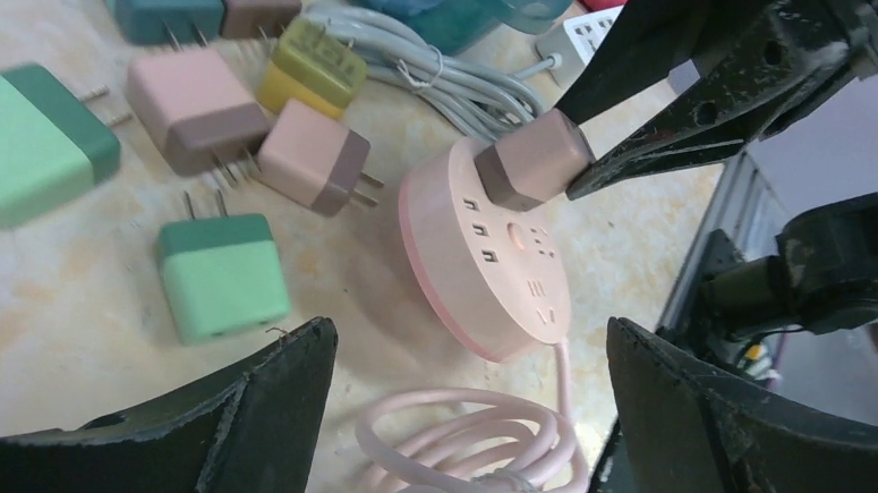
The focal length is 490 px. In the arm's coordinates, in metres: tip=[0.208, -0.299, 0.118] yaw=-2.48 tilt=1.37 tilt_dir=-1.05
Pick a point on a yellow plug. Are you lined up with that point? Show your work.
Yellow plug: pixel (315, 73)
Spot straight below the gripper: (339, 390)
Gap right in the image ~ -0.047 m
Gap up in the image ~ 0.132 m
Image right, in the arm's axes = (cos(yaw), sin(yaw)) = (cos(-2.48), sin(-2.48)) = (-0.789, -0.614)
Image up, in the arm's axes = (-sin(yaw), cos(yaw)) = (0.614, -0.789)
Move = gap right * image right + gap up * image up = -0.047 * (-0.789, -0.614) + 0.132 * (0.614, -0.789) = (0.118, -0.075) m
Goal = tip + move = (0.208, -0.299) + (0.118, -0.075) = (0.326, -0.374) m
Distance to move = sqrt(0.118**2 + (-0.075)**2) = 0.140 m
Lined up (within 0.02 m)? 0.140 >= 0.02, so no
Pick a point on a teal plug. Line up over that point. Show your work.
Teal plug: pixel (219, 264)
Spot straight below the gripper: (339, 390)
Gap right in the image ~ -0.065 m
Gap up in the image ~ 0.034 m
Image right, in the arm's axes = (cos(yaw), sin(yaw)) = (cos(-2.48), sin(-2.48)) = (-0.789, -0.614)
Image up, in the arm's axes = (-sin(yaw), cos(yaw)) = (0.614, -0.789)
Move = gap right * image right + gap up * image up = -0.065 * (-0.789, -0.614) + 0.034 * (0.614, -0.789) = (0.072, 0.013) m
Goal = tip + move = (0.208, -0.299) + (0.072, 0.013) = (0.280, -0.286) m
Distance to move = sqrt(0.072**2 + 0.013**2) = 0.073 m
Already lined up (within 0.02 m)? 0.073 >= 0.02, so no
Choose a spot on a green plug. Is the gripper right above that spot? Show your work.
Green plug: pixel (49, 145)
Spot straight below the gripper: (339, 390)
Gap right in the image ~ -0.126 m
Gap up in the image ~ 0.063 m
Image right, in the arm's axes = (cos(yaw), sin(yaw)) = (cos(-2.48), sin(-2.48)) = (-0.789, -0.614)
Image up, in the arm's axes = (-sin(yaw), cos(yaw)) = (0.614, -0.789)
Move = gap right * image right + gap up * image up = -0.126 * (-0.789, -0.614) + 0.063 * (0.614, -0.789) = (0.138, 0.028) m
Goal = tip + move = (0.208, -0.299) + (0.138, 0.028) = (0.346, -0.271) m
Distance to move = sqrt(0.138**2 + 0.028**2) = 0.141 m
Lined up (within 0.02 m)? 0.141 >= 0.02, so no
